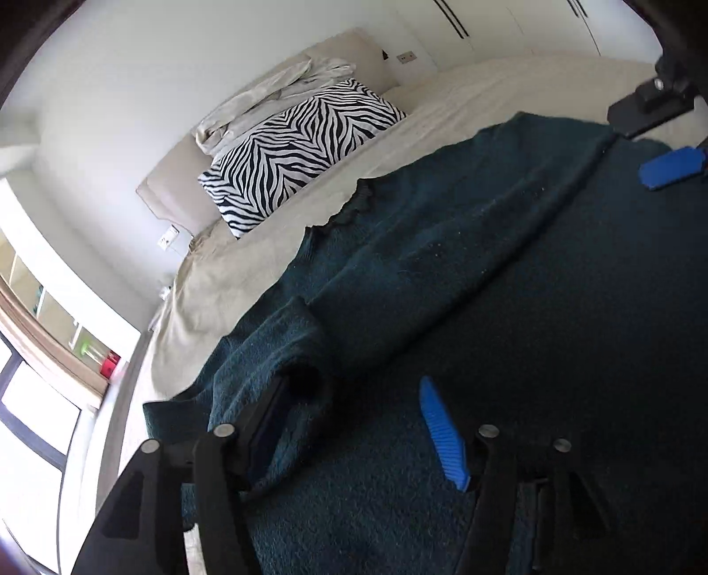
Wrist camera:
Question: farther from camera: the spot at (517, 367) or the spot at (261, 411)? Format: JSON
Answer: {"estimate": "spot at (517, 367)"}

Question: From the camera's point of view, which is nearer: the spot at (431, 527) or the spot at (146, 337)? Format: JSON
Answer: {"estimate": "spot at (431, 527)"}

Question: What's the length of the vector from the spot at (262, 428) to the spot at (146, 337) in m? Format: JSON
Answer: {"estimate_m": 1.912}

